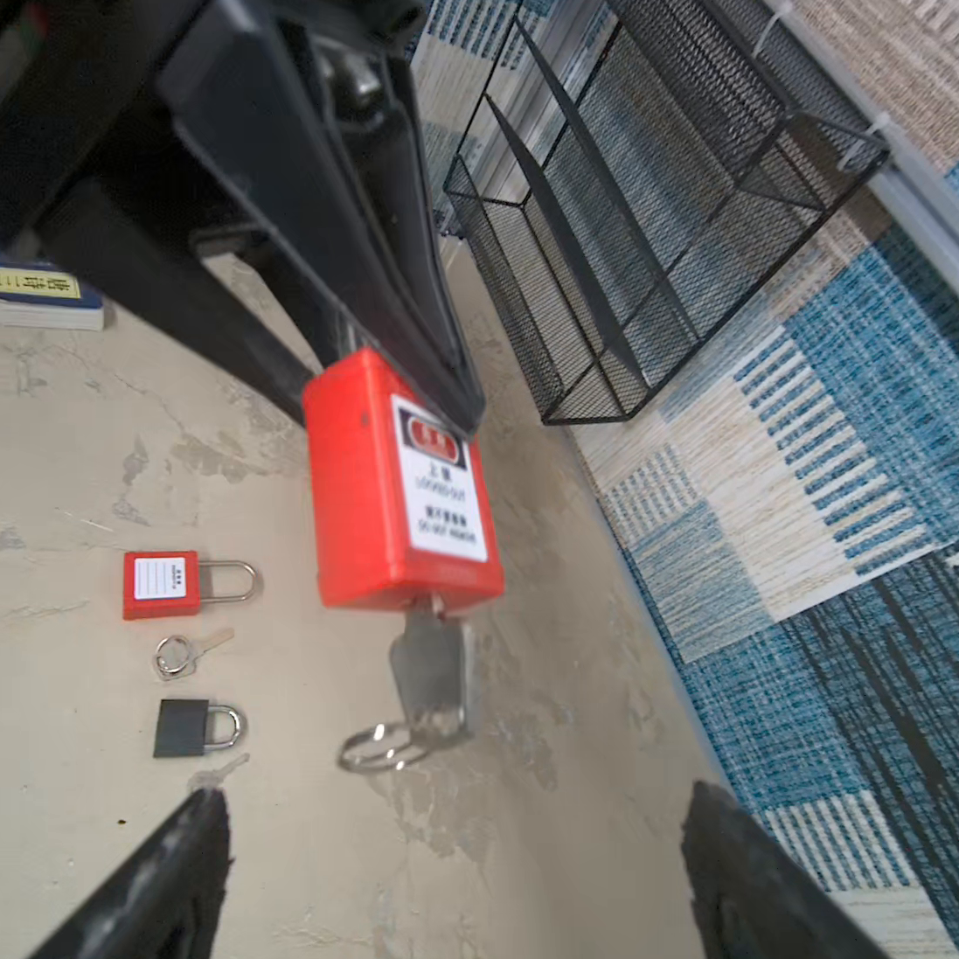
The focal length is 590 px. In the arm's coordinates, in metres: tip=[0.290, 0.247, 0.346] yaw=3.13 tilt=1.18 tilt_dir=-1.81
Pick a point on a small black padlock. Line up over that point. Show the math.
Small black padlock: at (184, 716)
Spot straight below the gripper: (167, 934)
Error right in the picture ≈ -0.020 m (as if seen from straight overhead; perspective puts the point's pixel right of the landing spot)
Error up in the picture ≈ 0.105 m
Picture right, in the arm's axes = (cos(yaw), sin(yaw)) = (cos(3.13), sin(3.13)) = (-1.000, 0.012)
Picture up, in the arm's axes = (-sin(yaw), cos(yaw)) = (-0.012, -1.000)
Move = error right * picture right + error up * picture up = -0.020 * (-1.000, 0.012) + 0.105 * (-0.012, -1.000) = (0.019, -0.105) m
New position = tip + move = (0.290, 0.247) + (0.019, -0.105) = (0.309, 0.142) m
Length of the move = sqrt(0.019^2 + (-0.105)^2) = 0.107 m
Lined up before the move (within 0.02 m)? 0.107 >= 0.02, so no
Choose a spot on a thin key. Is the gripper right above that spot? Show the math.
Thin key: at (179, 650)
Spot straight below the gripper: (167, 934)
Error right in the picture ≈ -0.033 m (as if seen from straight overhead; perspective puts the point's pixel right of the landing spot)
Error up in the picture ≈ 0.147 m
Picture right, in the arm's axes = (cos(yaw), sin(yaw)) = (cos(3.13), sin(3.13)) = (-1.000, 0.012)
Picture up, in the arm's axes = (-sin(yaw), cos(yaw)) = (-0.012, -1.000)
Move = error right * picture right + error up * picture up = -0.033 * (-1.000, 0.012) + 0.147 * (-0.012, -1.000) = (0.031, -0.147) m
New position = tip + move = (0.290, 0.247) + (0.031, -0.147) = (0.321, 0.100) m
Length of the move = sqrt(0.031^2 + (-0.147)^2) = 0.150 m
Lined up (within 0.02 m)? 0.150 >= 0.02, so no
